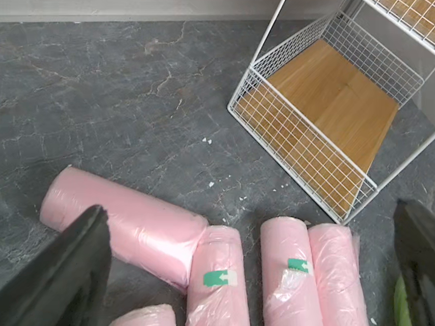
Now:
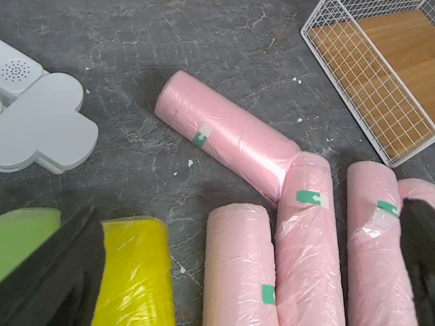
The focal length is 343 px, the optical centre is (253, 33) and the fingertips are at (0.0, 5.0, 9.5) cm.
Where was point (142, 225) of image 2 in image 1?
out of view
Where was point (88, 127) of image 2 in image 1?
out of view
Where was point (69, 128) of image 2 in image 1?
out of view
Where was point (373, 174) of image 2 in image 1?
[282, 231]
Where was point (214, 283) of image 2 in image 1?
out of view
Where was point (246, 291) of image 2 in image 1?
out of view
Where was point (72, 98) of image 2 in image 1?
out of view
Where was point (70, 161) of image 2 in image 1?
out of view
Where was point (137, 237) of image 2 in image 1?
out of view
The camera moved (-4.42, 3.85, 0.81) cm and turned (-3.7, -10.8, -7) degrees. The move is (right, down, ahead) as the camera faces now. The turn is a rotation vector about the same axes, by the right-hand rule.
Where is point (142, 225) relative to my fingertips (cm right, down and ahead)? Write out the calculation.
In image 1: out of view, so can't triangulate
Depth by eye: about 22.0 cm
Right of the camera: about -7.2 cm
Down from the camera: about 11.6 cm
From the fingertips = (right, down, depth) - fingertips = (-7.2, 11.6, 22.0) - (0.0, 5.0, 9.5) = (-7.2, 6.6, 12.5) cm
Between the fingers? no
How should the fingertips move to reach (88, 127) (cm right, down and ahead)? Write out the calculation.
In image 1: out of view, so can't triangulate
Depth by eye: about 27.1 cm
Right of the camera: about -13.1 cm
Down from the camera: about 7.0 cm
From the fingertips = (right, down, depth) - fingertips = (-13.1, 7.0, 27.1) - (0.0, 5.0, 9.5) = (-13.1, 2.0, 17.6) cm
Between the fingers? no
